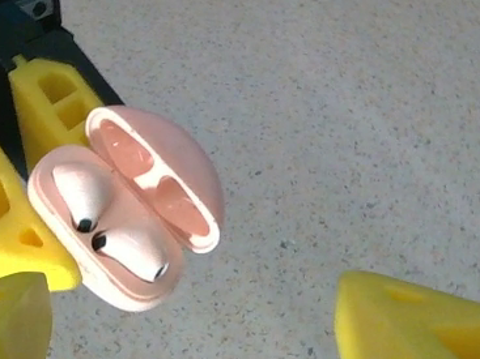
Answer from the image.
Q1. Would turning the camera left swing it away from or toward the lid? Format: JSON
A1. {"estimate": "toward"}

Q2. Compared with the right side of the image, does the left side show more or less of the lid? Format: JSON
A2. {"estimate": "more"}

Q3. A card covers exactly one half of the image, right or left. Which half must it be if the whitish earbud at <84, 183> is showing? Format: JSON
A3. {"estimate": "right"}

